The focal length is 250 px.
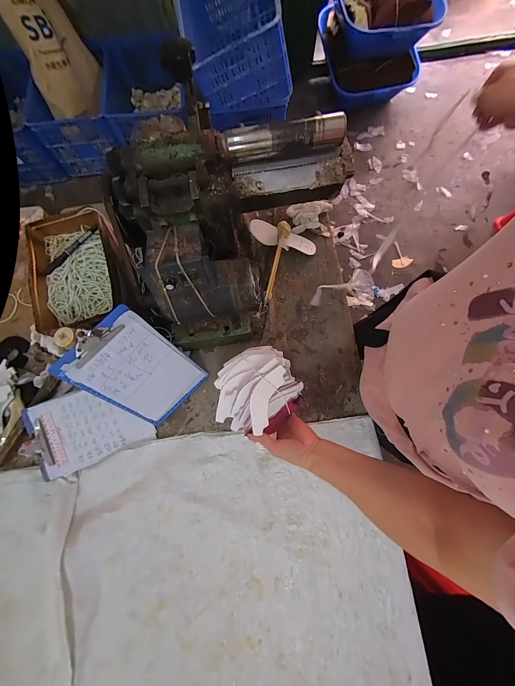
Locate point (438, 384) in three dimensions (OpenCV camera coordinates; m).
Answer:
(0.173, 0.039, 0.236)

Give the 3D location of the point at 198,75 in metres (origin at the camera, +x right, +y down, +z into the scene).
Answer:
(-0.245, -1.115, 1.030)

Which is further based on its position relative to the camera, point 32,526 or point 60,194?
point 60,194

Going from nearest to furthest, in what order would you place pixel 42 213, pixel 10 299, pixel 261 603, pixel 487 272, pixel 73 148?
pixel 487 272
pixel 261 603
pixel 10 299
pixel 42 213
pixel 73 148

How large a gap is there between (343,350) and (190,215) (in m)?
0.384

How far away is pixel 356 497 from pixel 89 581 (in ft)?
1.615

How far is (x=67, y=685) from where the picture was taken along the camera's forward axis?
1.316 ft

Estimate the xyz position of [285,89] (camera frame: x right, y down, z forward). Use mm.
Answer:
(131, -1174, 1142)

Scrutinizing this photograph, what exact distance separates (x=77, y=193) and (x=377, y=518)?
211.3cm

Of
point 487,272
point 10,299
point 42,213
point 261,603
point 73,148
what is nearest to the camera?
point 487,272

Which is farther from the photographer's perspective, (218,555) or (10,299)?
(10,299)

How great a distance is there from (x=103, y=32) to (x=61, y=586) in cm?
229.5

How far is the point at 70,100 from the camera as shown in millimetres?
1252

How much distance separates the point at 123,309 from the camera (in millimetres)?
385

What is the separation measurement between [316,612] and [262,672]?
12.4 cm

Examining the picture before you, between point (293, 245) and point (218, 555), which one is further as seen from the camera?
point (293, 245)

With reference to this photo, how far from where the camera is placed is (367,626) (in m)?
0.420

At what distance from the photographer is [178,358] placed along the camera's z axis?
0.468m

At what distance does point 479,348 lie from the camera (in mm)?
191

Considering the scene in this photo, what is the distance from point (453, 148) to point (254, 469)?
2131mm

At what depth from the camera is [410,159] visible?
4.850 ft

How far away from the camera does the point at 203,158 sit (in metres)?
0.340

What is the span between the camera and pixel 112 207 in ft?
1.244
